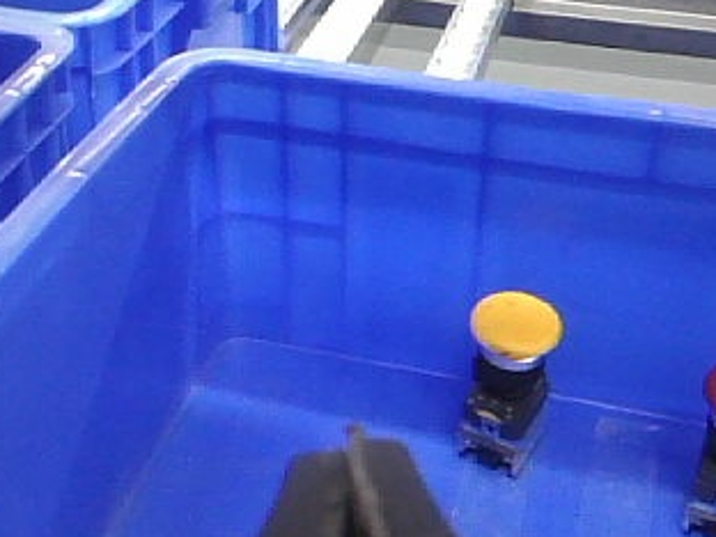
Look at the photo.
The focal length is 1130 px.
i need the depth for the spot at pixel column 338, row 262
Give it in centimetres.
54.8cm
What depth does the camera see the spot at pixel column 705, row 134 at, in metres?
0.464m
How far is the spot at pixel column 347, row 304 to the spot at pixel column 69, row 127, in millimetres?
159mm
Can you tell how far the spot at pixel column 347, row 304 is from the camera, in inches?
22.1in
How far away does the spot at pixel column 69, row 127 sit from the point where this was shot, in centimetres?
52.7cm
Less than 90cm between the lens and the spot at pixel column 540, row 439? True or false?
true
